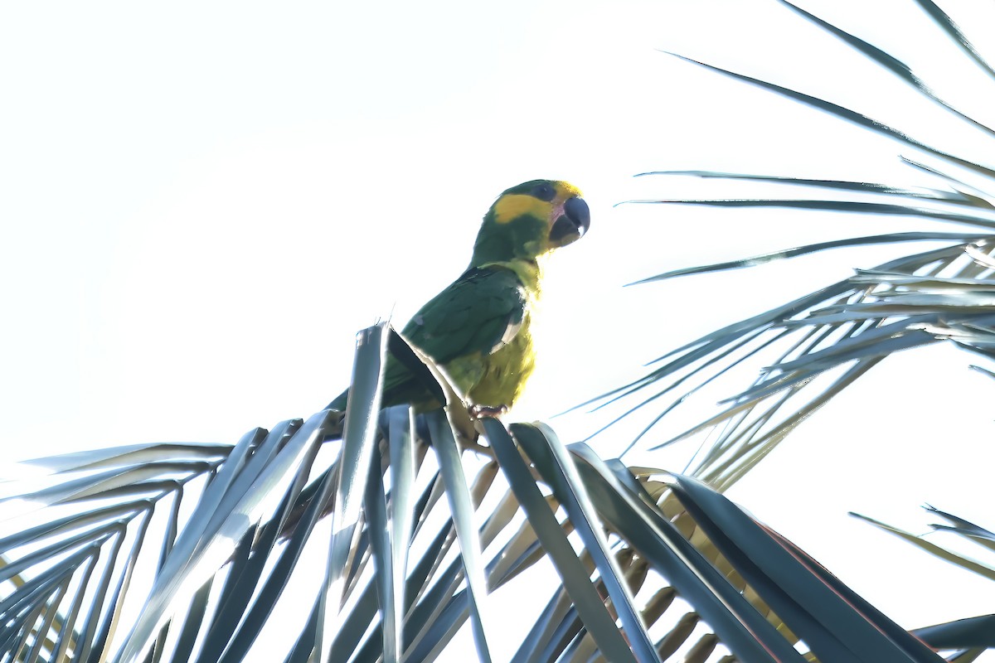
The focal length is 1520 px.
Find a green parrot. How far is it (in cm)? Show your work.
Position in the image: (491, 303)
Endpoints: (423, 410), (564, 182)
Span in the image = √((564 - 423)² + (410 - 182)²) = 268 px
Actual span ≈ 20.5 cm
Depth = focal length × actual span / span in the image = 1520 × 20.5 / 268 = 116.3 cm
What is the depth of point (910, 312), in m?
0.668
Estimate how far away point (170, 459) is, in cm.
67.0
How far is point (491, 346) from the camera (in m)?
1.107
